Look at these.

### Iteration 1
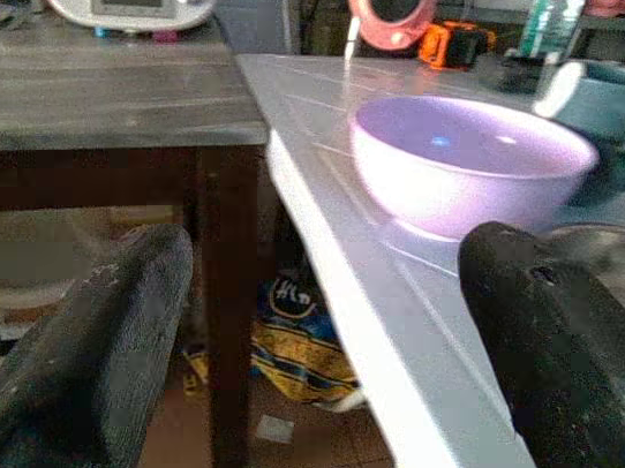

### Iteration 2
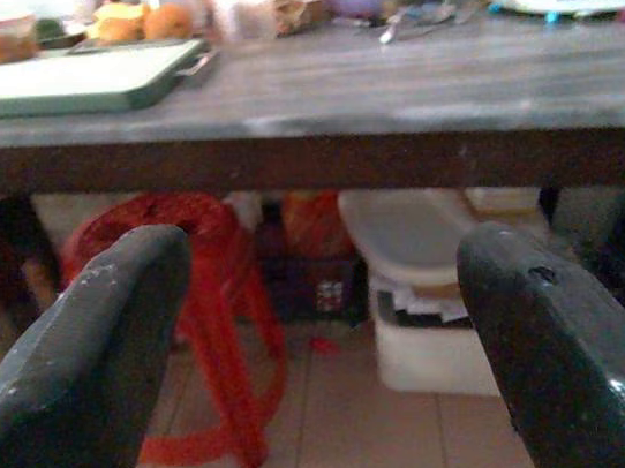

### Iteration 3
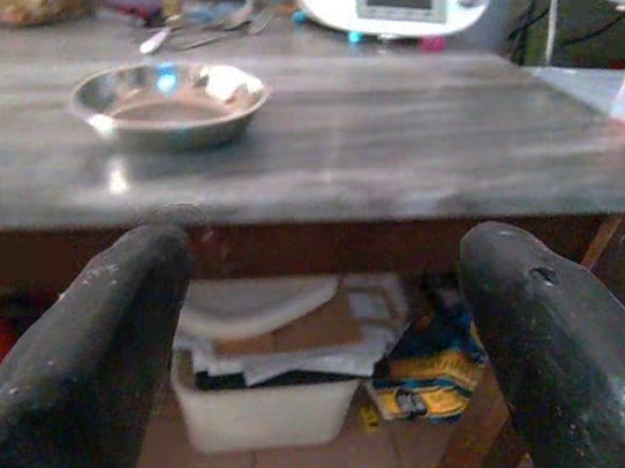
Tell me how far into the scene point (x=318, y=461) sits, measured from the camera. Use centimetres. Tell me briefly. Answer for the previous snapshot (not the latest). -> Estimated at 90.2 cm.
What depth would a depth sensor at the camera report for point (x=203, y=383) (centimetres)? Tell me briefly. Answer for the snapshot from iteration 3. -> 74.0 cm or so.
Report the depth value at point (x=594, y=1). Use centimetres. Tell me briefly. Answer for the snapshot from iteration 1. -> Roughly 83.6 cm.
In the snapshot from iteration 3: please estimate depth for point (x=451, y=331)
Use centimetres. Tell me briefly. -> Maybe 90.6 cm.
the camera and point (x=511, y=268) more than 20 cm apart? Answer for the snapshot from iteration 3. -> No
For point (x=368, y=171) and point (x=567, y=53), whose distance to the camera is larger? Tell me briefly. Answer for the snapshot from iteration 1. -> Probably point (x=567, y=53).
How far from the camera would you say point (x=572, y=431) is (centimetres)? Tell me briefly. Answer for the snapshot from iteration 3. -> I'd estimate 6.6 cm.
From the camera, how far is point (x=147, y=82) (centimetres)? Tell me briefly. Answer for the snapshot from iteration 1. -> Depth: 52.8 cm.
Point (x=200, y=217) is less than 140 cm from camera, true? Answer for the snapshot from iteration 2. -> Yes
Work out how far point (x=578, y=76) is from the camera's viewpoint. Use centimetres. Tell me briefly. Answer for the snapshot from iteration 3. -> I'd say 59.7 cm.
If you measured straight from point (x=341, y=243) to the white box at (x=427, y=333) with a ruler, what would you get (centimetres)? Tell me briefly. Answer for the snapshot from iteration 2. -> Estimated: 28.6 cm.
